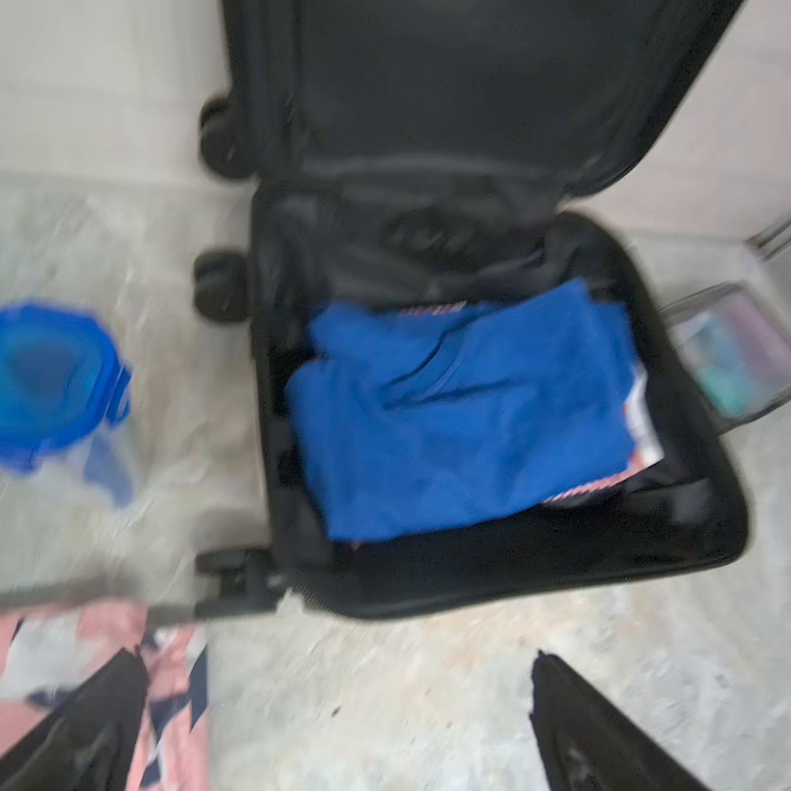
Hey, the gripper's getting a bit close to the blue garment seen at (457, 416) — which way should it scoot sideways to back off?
left
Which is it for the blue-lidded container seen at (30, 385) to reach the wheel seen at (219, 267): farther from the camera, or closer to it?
farther
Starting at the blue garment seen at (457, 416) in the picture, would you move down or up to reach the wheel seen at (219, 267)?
up
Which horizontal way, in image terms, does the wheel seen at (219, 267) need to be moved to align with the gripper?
right
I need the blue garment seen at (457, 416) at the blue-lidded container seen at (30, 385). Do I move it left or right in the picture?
left
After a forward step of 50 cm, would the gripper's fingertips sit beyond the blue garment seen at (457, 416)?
yes
